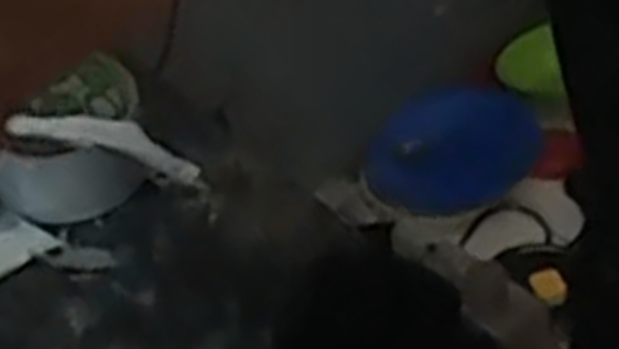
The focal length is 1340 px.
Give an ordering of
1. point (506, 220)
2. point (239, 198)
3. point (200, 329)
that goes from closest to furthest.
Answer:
point (200, 329) < point (239, 198) < point (506, 220)

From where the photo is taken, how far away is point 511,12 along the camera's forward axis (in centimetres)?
180.0

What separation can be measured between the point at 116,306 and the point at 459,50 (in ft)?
3.82

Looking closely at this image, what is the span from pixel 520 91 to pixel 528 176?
0.13 m

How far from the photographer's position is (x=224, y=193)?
71.5 cm

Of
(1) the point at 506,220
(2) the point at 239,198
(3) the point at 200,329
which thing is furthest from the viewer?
(1) the point at 506,220

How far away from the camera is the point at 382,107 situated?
172.7 cm

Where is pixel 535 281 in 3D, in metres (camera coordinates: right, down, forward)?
(0.250, 0.119, 1.478)

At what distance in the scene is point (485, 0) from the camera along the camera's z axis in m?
1.76

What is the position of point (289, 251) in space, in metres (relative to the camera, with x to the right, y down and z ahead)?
(-0.010, 0.039, 0.686)

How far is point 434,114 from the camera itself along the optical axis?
5.725ft

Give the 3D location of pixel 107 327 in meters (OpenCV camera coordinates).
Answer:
(-0.095, 0.072, 0.651)

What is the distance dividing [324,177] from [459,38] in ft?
0.87

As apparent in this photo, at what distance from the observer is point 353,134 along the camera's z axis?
170.9 centimetres

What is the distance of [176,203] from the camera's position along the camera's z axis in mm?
707

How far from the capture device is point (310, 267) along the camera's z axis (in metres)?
0.68

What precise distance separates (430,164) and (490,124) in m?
0.10

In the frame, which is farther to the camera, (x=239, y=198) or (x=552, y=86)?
(x=552, y=86)

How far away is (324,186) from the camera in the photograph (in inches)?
66.54

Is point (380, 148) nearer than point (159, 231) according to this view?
No

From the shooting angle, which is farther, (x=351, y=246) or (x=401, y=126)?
(x=401, y=126)

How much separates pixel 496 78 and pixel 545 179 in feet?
0.55

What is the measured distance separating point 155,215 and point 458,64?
1.11m
